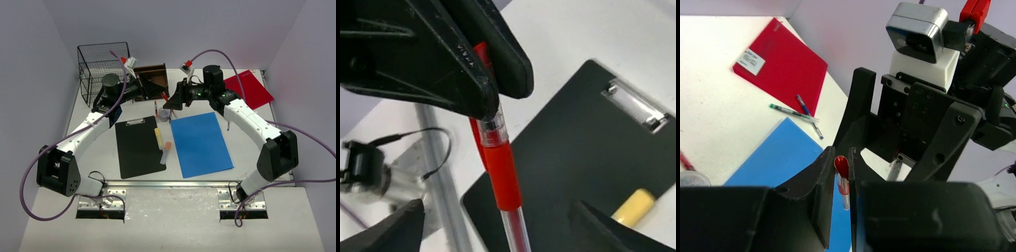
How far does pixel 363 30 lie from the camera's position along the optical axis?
125mm

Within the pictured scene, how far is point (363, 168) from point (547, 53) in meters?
0.344

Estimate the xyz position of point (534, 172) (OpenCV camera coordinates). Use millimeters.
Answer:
(39, 67, 474)

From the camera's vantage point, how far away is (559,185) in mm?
442

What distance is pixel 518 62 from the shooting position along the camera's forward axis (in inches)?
4.43

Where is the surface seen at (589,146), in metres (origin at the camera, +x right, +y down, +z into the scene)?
(0.109, 0.028, 0.439)

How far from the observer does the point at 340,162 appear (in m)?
0.465

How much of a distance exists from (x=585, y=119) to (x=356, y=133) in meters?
0.612

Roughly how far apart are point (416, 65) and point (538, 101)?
412 millimetres

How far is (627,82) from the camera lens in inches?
17.51

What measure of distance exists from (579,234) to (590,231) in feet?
0.048

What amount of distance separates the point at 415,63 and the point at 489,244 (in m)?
0.403

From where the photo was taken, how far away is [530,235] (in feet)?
1.433

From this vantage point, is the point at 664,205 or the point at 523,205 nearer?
the point at 664,205

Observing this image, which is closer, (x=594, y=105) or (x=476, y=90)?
(x=476, y=90)

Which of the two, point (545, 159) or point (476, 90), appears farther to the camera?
point (545, 159)

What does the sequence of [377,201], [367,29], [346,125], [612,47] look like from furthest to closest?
[346,125], [377,201], [612,47], [367,29]

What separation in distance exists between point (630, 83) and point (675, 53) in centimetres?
6.3

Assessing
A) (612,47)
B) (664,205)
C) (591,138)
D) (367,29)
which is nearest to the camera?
(367,29)

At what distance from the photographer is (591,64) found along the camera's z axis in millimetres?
490

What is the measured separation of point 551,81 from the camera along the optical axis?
52.3 centimetres

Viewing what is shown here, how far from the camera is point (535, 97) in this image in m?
0.529

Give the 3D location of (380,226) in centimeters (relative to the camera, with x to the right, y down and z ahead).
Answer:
(-4.3, 3.4, 10.6)
